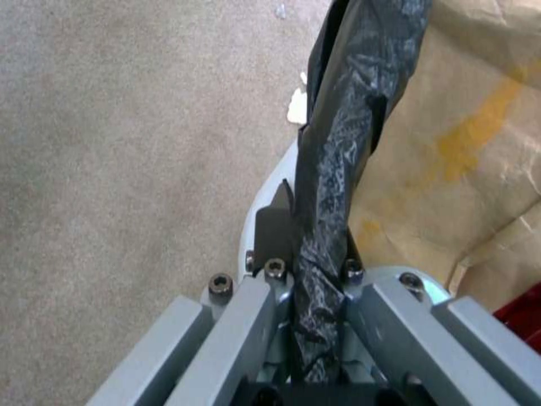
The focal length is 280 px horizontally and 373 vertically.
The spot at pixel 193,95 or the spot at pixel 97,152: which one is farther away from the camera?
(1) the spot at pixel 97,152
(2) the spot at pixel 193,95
2
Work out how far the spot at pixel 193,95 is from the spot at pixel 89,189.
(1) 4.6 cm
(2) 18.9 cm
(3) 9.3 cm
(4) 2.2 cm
2
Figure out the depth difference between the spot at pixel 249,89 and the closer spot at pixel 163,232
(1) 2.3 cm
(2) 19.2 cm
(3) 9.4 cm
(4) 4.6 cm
3
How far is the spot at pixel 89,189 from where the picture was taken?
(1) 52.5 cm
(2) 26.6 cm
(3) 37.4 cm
3
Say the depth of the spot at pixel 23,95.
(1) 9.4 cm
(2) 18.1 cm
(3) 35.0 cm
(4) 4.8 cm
3
